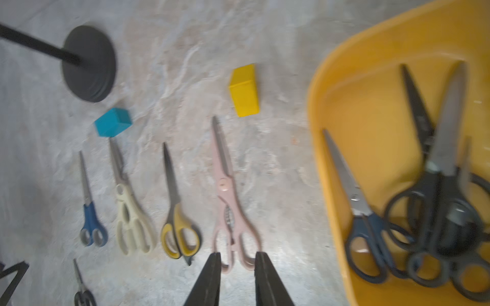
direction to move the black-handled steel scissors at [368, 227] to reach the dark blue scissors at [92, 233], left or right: left
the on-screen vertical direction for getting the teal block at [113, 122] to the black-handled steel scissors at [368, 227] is down
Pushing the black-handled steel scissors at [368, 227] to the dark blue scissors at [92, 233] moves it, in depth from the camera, farther
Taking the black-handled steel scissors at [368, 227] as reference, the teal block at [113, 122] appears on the left side in the photo.
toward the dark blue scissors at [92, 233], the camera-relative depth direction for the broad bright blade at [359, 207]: farther
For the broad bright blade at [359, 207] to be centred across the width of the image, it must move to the left.
